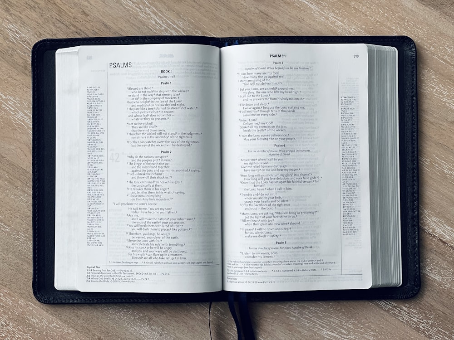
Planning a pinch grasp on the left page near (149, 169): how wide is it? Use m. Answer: Somewhere near 0.113 m.
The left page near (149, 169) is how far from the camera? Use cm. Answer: 43.2 cm.
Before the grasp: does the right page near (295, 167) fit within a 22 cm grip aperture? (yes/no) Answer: Yes.
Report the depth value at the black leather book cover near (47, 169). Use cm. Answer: Maybe 44.9 cm.
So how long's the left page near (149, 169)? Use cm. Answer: around 20.0 cm
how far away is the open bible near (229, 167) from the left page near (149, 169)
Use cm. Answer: Approximately 6.6 cm.
